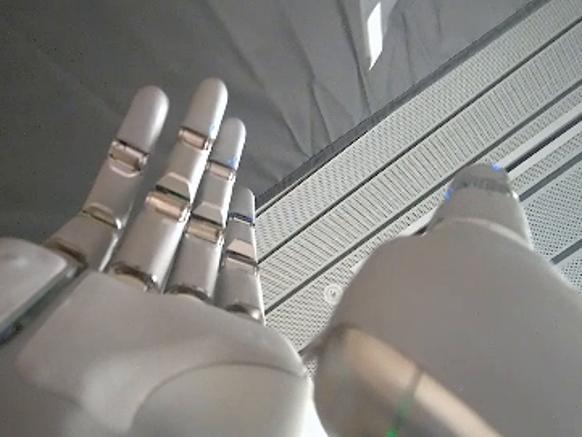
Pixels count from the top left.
I want to know how far the spot at (x=510, y=81) is from the camera. Reply in plain English. Answer: 64.2 in, roughly.
How far is the spot at (x=113, y=63) from me, looking through this camera? Reply in plain English. Answer: 18.0 in or so.
Distance from the spot at (x=345, y=173) to the spot at (x=41, y=136)? Reply in plain English. Answer: The distance is about 43.9 in.
Tell me how far into the scene the spot at (x=274, y=12) sits, measured from the camera. Reply in plain English. Answer: Depth: 20.9 in.
Could you work out the distance between the spot at (x=113, y=63) and the spot at (x=510, y=81)? Reply in plain English. Answer: Best guess: 64.6 in.
Measure the spot at (x=347, y=199) to the spot at (x=162, y=13), straight line. Reply in plain English. Answer: Best guess: 44.7 in.
